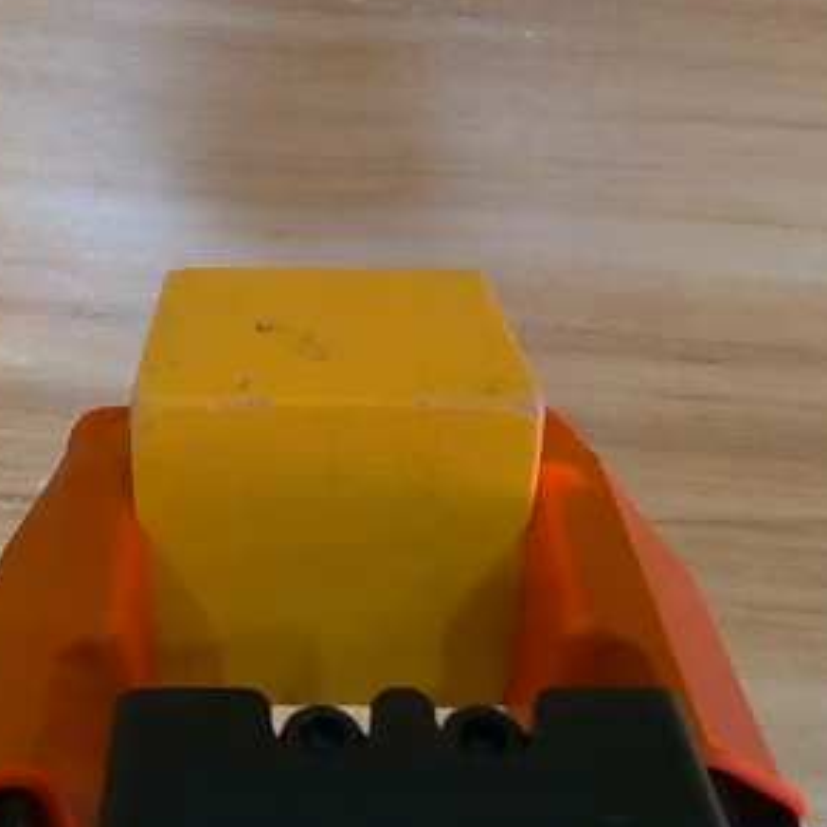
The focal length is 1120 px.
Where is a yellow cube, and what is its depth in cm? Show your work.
Position in the image: (336, 424)
Endpoints: (134, 487), (532, 487)
Apparent size = 532 − 134 = 398 px
Physical size ≈ 4.2 cm
Depth = focal length × physical size ÷ apparent size = 1120 × 4.2 ÷ 398 = 11.8 cm
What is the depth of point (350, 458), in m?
0.116
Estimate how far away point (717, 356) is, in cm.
21.4
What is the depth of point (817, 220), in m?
0.202
